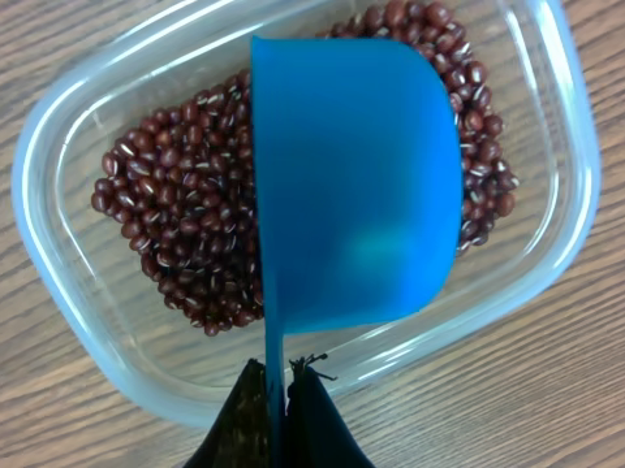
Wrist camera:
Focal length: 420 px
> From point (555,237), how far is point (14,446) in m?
0.281 meters
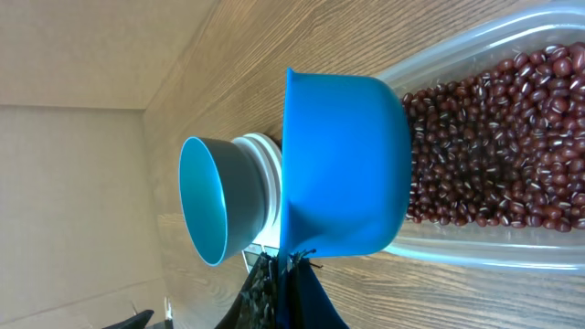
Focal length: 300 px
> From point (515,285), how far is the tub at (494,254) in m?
0.034 meters
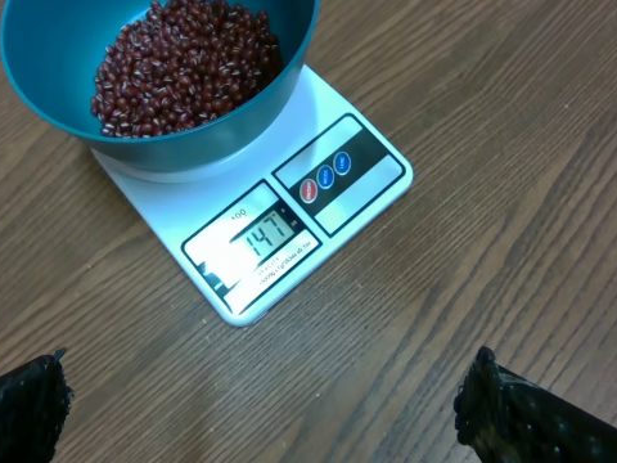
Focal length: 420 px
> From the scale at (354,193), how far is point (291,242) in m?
0.050 meters
